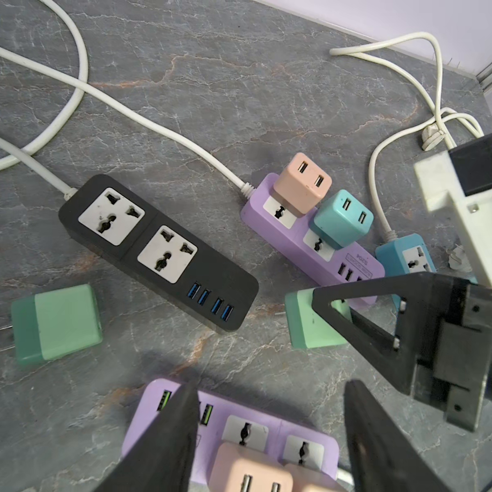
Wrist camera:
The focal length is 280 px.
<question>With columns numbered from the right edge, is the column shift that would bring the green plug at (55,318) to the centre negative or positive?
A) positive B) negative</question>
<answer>B)</answer>
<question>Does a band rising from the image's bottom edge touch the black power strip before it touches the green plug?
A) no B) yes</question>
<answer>A)</answer>
